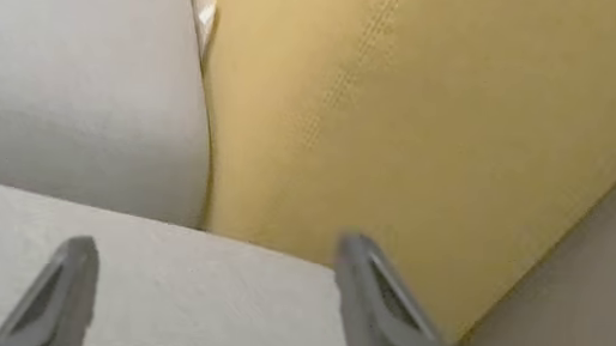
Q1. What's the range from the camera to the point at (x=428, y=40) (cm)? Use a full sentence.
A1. From the lens, the point at (x=428, y=40) is about 44.7 cm away.

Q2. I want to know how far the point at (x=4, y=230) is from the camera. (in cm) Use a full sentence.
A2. From where the picture was taken, the point at (x=4, y=230) is about 31.9 cm away.

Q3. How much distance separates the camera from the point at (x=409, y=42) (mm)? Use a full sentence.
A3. The depth of the point at (x=409, y=42) is 448 mm.

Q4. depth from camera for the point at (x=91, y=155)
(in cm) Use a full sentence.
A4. Along the camera's viewing axis, the point at (x=91, y=155) is 50.8 cm out.

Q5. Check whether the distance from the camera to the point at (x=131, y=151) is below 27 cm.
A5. No

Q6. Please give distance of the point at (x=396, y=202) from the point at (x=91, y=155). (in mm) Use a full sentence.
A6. Between the point at (x=396, y=202) and the point at (x=91, y=155), the distance is 271 mm.

